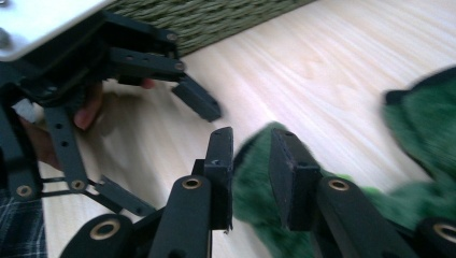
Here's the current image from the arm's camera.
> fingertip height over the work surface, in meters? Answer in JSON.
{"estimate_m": 0.06}
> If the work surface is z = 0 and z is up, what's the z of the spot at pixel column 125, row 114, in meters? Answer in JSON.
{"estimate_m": 0.00}
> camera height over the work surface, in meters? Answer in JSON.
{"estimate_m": 0.16}
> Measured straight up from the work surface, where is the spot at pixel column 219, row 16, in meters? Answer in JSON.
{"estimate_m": 0.03}
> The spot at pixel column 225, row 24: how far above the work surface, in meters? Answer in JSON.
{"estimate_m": 0.02}
